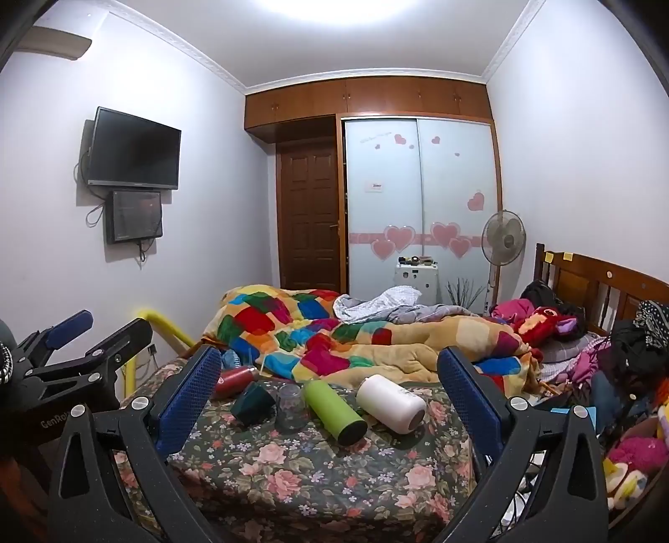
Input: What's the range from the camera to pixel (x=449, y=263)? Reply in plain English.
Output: Along the camera's viewing axis, pixel (x=449, y=263) is 2.21 m out.
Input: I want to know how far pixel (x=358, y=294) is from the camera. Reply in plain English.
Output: Pixel (x=358, y=294) sits 2.48 m from the camera.
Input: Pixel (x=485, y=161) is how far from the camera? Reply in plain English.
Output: Relative to the camera, pixel (x=485, y=161) sits at a depth of 1.93 m.
